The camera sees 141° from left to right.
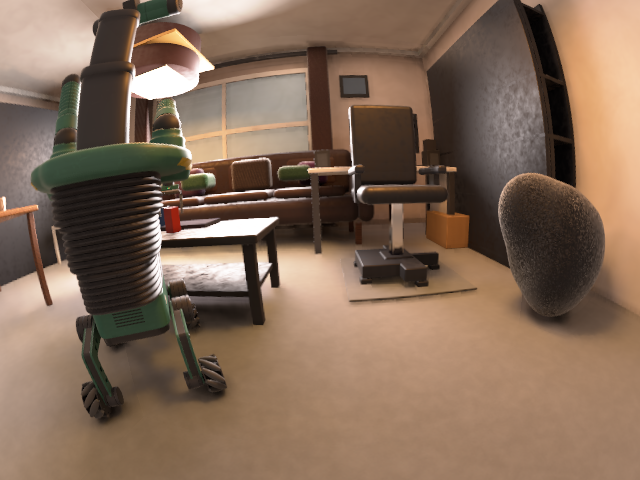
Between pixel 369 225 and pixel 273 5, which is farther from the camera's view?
pixel 369 225

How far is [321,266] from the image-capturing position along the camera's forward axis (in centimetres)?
193.3

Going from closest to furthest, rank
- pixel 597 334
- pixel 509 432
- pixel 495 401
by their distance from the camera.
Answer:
pixel 509 432 → pixel 495 401 → pixel 597 334

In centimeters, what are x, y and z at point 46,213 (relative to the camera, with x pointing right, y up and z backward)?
(-362.1, 35.1, -207.3)

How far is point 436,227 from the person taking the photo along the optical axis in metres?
2.365

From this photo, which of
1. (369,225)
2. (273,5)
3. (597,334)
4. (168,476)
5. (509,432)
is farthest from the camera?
(369,225)

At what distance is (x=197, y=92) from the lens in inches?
129.14

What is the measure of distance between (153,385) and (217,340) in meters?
0.353

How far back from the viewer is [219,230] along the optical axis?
1168 millimetres

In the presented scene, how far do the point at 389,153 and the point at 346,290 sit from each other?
996mm

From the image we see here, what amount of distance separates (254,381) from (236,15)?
3372 mm

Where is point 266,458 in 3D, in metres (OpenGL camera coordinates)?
(-0.127, -0.518, -0.457)

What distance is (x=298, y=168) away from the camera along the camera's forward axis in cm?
262.8

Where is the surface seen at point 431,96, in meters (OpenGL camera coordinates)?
(1.303, 1.677, -2.540)

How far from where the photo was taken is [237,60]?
3.025 m

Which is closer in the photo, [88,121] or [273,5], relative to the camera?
[88,121]

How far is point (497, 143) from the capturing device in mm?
1543

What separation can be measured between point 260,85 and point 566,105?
11.930 ft

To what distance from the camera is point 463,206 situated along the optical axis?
2205 millimetres

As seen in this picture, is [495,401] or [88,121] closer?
[88,121]

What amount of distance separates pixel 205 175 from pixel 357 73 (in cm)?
258.2

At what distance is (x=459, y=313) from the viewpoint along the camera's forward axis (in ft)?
3.525

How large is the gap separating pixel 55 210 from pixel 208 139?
3.513 m
